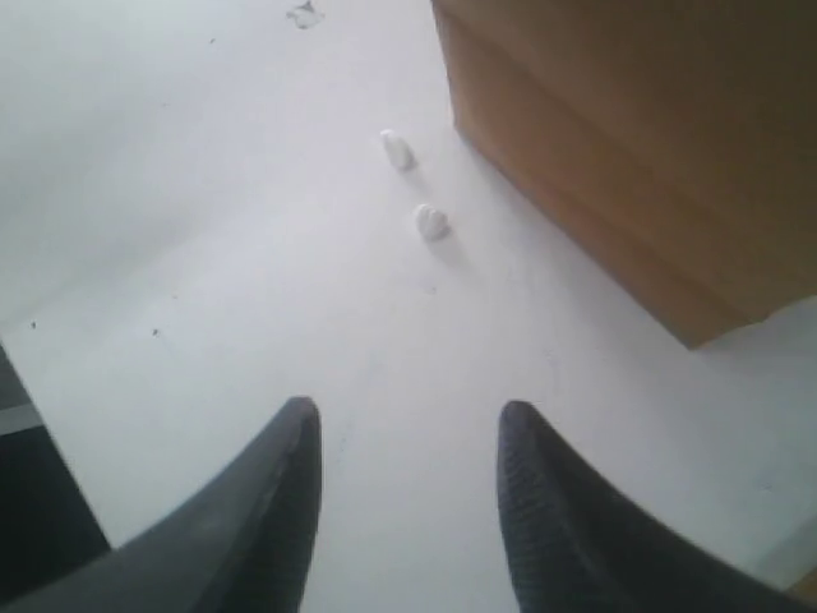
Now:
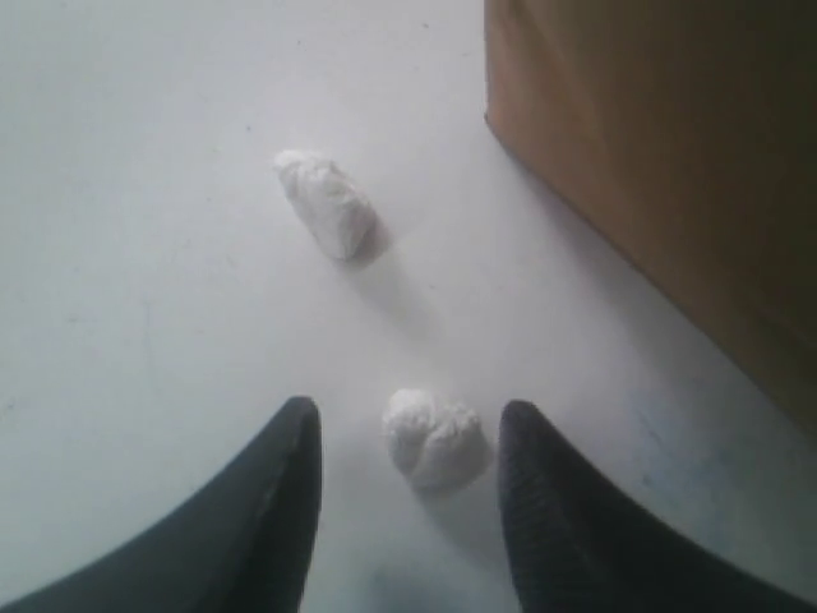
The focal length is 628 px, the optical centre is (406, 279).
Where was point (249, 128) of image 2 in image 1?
[377, 130]
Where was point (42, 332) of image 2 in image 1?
[305, 193]
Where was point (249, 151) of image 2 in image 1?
[377, 138]
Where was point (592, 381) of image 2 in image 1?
[494, 218]
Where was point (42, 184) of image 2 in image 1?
[304, 145]
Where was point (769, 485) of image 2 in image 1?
[552, 252]
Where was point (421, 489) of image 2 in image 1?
[433, 248]
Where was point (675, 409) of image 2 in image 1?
[522, 228]
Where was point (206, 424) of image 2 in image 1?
[360, 224]
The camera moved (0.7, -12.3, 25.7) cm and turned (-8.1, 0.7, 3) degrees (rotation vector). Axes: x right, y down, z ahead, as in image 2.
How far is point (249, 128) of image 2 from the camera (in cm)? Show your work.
Same point in image 1: (377, 130)
Lens distortion: small
With the camera's turn undone = (377, 130) rotated by (8.1, -0.7, -3) degrees = (357, 34)
Disparity in x = 357 - 249 = 108 px
Pixels from centre = 357 - 406 = -49 px
Depth = (focal length * move right - pixels from centre * move ahead) / disparity = (628 * 0.7 - (-49) * 25.7) / 108 = (439.6 - (-1259.3)) / 108 = 1698.9 / 108 = 15.7 cm
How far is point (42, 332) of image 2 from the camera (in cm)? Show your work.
Same point in image 1: (305, 193)
Lens distortion: small
With the camera's turn undone = (305, 193) rotated by (8.1, -0.7, -3) degrees = (287, 106)
Disparity in x = 287 - 42 = 245 px
Pixels from centre = 287 - 406 = -119 px
Depth = (focal length * move right - pixels from centre * move ahead) / disparity = (628 * 0.7 - (-119) * 25.7) / 245 = (439.6 - (-3058.3)) / 245 = 3497.9 / 245 = 14.3 cm
